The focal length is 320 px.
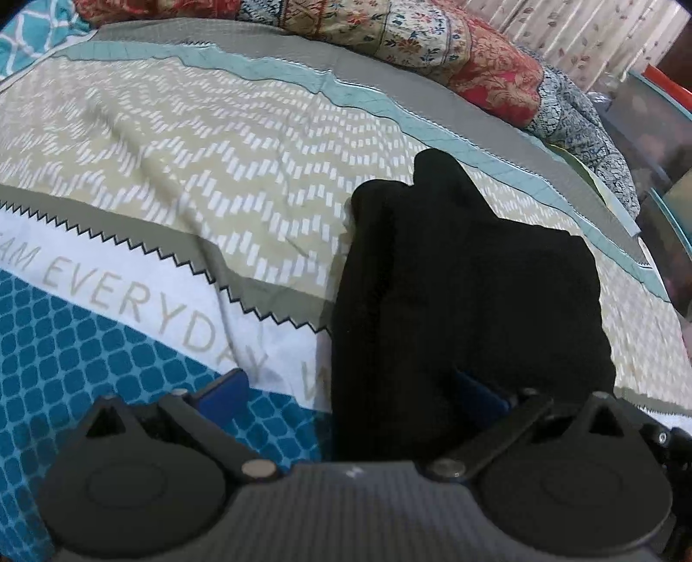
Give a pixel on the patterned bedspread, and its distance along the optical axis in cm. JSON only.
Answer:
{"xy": [216, 173], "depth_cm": 17.6}

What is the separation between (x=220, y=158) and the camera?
0.602 feet

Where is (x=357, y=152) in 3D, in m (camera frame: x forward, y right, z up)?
(0.258, 0.003, 0.123)

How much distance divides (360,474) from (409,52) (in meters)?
0.629

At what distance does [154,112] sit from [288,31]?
1.243 ft

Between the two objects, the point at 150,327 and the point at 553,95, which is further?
the point at 553,95

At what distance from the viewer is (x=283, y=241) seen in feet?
0.570

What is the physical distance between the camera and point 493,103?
1.728 ft

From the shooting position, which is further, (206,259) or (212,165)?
(212,165)

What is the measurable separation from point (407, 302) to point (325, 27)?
0.537 meters

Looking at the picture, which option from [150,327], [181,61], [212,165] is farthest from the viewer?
[181,61]

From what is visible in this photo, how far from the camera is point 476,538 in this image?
1.52 inches

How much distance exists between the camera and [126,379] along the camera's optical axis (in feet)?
0.330

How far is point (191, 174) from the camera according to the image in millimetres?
168

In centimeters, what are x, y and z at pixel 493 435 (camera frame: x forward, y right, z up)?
(7.0, 3.5, -3.5)

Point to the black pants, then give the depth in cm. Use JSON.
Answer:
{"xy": [467, 281], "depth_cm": 15.2}

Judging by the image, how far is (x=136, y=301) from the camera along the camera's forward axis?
0.389ft

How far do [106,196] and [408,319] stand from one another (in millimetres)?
177

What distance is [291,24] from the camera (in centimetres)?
39.4
